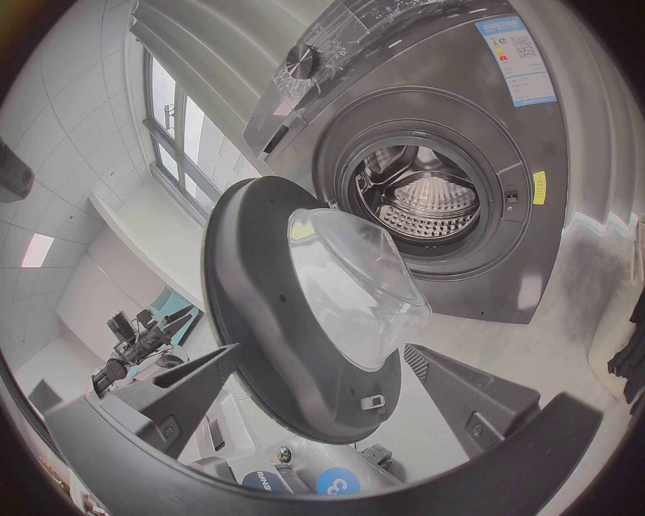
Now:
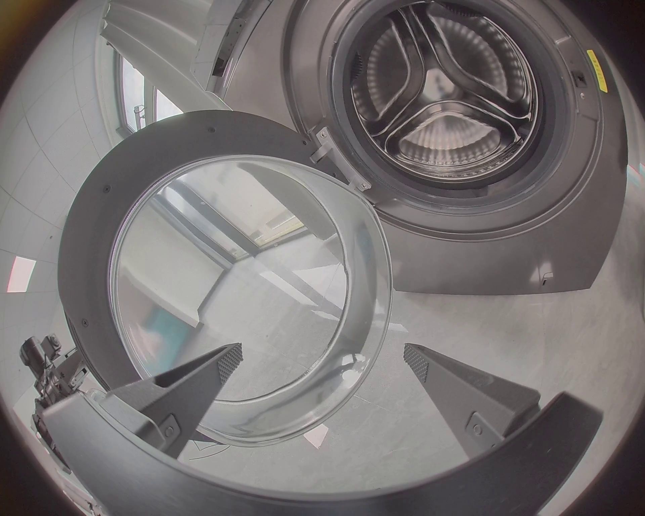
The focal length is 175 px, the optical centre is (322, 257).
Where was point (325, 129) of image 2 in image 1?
[336, 204]
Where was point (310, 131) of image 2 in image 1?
[327, 201]
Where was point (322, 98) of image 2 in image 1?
[336, 192]
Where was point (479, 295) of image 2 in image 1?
[436, 312]
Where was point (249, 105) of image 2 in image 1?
[289, 176]
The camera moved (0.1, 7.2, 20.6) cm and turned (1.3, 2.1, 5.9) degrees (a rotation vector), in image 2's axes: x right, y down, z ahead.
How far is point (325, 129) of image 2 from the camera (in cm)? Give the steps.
Same point in image 1: (336, 204)
Lens distortion: too large to triangulate
Depth ≈ 23.5 cm
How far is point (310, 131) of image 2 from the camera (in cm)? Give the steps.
Same point in image 1: (327, 201)
Lens distortion: too large to triangulate
Depth ≈ 25.1 cm
